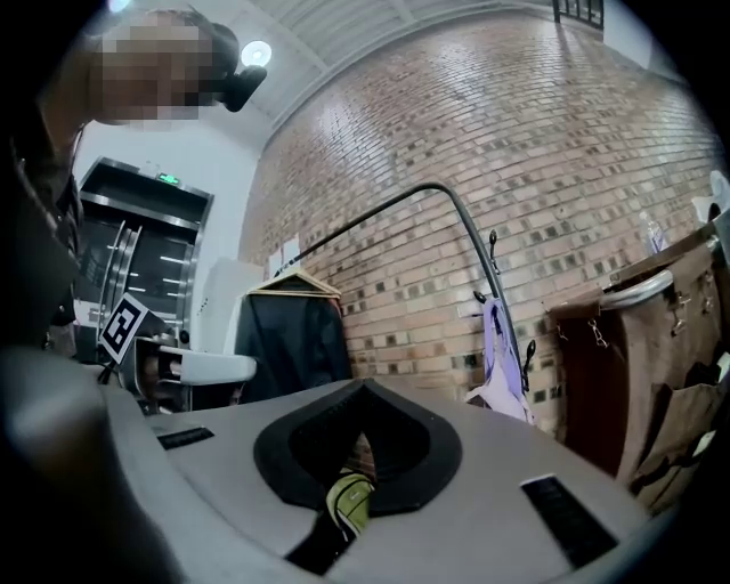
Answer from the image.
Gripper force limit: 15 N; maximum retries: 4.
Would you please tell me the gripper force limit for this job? 15 N
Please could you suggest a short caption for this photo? Fisheye view of a clothes rack indoors
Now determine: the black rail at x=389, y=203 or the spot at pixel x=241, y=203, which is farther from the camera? the spot at pixel x=241, y=203
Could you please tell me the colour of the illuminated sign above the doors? Green
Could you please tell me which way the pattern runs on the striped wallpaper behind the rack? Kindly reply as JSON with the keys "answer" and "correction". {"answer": null, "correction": "The wall behind the rack is brick, not striped wallpaper."}
